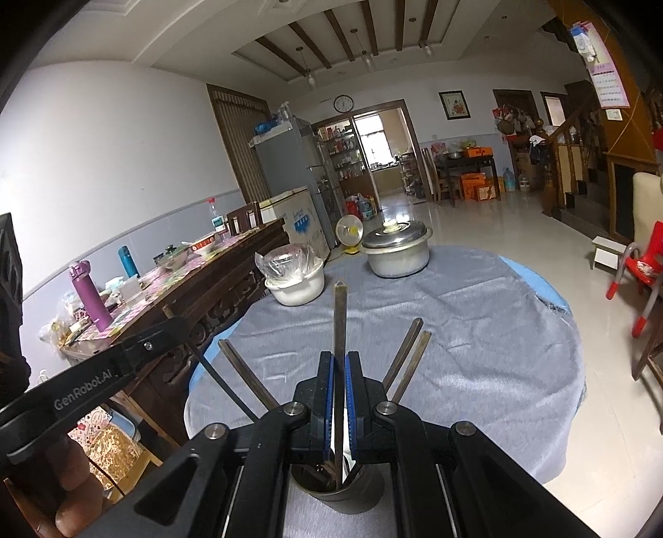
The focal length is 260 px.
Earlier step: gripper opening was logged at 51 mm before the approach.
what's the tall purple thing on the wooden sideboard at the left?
a purple bottle
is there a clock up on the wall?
Yes, a round one hangs above the doorway.
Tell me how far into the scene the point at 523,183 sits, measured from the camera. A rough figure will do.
3.4 m
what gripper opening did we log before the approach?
51 mm
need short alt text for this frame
Gripper over a cloth-covered table in a home
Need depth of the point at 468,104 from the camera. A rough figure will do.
3.2 m
